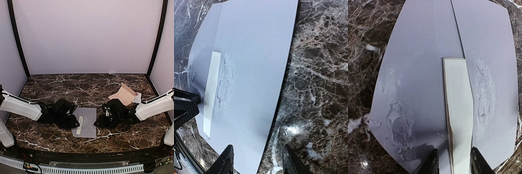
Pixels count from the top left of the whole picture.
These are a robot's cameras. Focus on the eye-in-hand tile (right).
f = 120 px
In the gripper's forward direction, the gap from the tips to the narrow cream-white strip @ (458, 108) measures 0.026 m.
